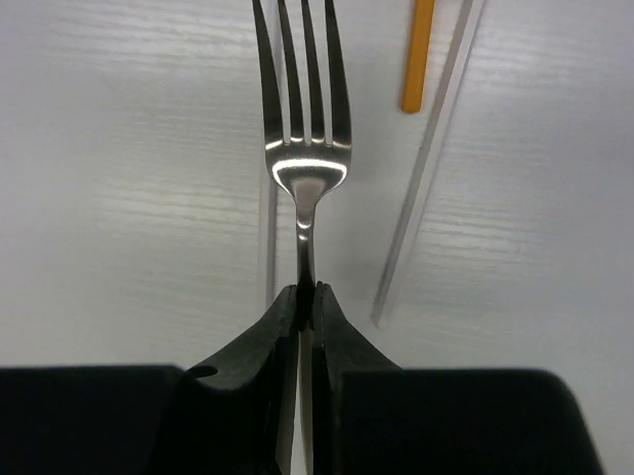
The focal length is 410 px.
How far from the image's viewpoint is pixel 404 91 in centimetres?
15.1

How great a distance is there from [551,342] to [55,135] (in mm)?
238

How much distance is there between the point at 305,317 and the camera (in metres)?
0.119

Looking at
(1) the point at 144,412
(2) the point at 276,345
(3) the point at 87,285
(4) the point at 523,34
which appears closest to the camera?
(1) the point at 144,412

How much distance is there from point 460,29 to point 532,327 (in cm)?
12.9

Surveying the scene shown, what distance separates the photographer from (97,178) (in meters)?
0.179

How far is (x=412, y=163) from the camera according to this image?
0.161m

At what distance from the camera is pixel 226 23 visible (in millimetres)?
152

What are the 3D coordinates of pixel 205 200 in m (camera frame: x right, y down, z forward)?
(-0.048, -0.016, 0.177)

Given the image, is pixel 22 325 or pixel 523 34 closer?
pixel 523 34

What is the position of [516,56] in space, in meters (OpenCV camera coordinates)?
(0.072, -0.065, 0.144)

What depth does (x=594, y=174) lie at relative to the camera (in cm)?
15.5

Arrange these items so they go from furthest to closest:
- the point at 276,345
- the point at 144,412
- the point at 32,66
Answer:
the point at 32,66, the point at 276,345, the point at 144,412

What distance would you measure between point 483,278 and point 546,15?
0.102m

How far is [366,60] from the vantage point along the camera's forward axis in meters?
0.151

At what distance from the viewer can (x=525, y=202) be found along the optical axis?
0.530ft

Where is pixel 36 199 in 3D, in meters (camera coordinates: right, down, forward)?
(-0.129, -0.018, 0.186)

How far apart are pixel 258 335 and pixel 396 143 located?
99 mm

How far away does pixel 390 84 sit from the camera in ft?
0.500

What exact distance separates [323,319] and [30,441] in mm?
78

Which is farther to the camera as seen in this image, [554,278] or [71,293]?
[71,293]

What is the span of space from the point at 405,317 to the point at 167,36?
0.503ft

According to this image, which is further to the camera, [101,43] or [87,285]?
[87,285]
